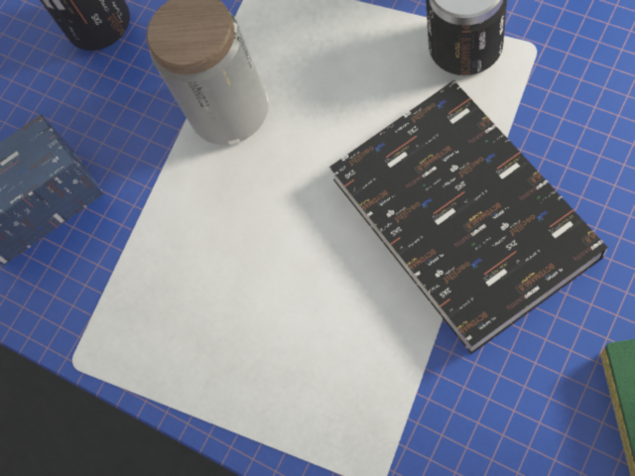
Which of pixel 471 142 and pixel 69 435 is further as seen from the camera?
pixel 69 435

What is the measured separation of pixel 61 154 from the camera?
79.5cm

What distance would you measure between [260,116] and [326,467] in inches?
13.19

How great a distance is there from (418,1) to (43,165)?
1.323ft

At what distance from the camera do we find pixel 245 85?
78.2 centimetres

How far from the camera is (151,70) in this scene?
90.0 centimetres

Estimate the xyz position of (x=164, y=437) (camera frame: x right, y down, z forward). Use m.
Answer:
(-0.269, 0.351, 1.524)

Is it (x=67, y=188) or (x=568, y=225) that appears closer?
(x=568, y=225)

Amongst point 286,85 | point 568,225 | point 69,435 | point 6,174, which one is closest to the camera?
point 568,225

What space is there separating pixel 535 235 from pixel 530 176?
0.056m

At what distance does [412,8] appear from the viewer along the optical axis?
87.9cm

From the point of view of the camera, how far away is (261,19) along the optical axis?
0.901 meters

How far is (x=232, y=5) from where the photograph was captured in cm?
91.4

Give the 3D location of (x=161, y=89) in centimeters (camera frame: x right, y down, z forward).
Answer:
(-16.0, -15.2, 89.0)

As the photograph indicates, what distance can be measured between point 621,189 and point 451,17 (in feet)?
0.711

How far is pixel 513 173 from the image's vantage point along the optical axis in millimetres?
766

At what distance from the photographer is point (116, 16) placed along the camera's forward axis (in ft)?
2.925

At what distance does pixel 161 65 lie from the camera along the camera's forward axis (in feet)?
2.427

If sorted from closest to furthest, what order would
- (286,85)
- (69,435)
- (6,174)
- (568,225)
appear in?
(568,225) < (6,174) < (286,85) < (69,435)

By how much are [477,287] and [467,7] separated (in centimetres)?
24.3

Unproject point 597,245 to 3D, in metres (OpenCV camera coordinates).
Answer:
(0.236, 0.006, 0.732)

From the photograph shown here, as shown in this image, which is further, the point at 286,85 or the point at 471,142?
the point at 286,85

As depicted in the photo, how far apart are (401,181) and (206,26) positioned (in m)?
0.217
